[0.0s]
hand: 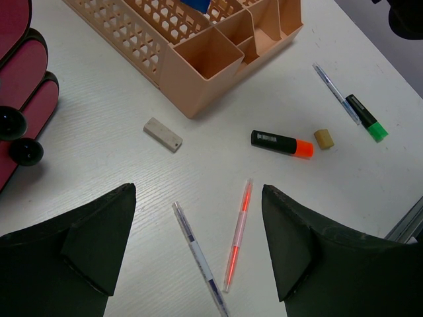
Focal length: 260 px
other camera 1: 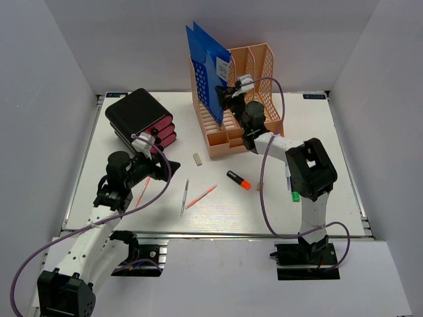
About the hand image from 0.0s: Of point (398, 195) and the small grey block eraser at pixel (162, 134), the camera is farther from point (398, 195).
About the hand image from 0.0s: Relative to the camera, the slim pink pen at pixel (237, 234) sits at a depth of 13.3 inches.
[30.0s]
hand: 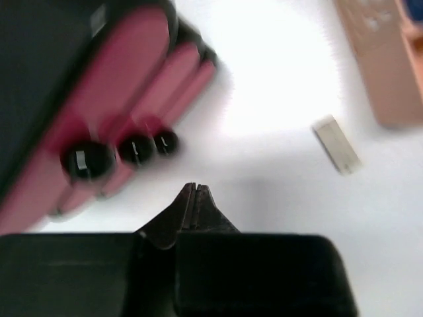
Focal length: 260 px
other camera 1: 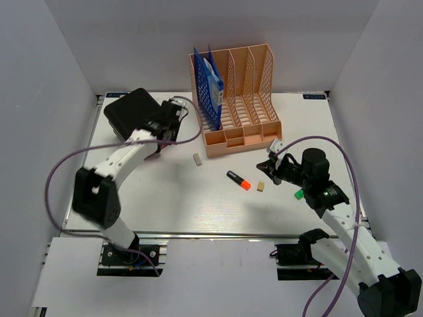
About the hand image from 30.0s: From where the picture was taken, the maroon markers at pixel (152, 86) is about 6.7 inches away.
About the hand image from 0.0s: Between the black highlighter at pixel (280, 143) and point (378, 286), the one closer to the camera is point (378, 286).
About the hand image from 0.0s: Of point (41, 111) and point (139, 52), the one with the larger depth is point (139, 52).
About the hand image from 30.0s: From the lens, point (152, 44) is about 5.4 inches away.
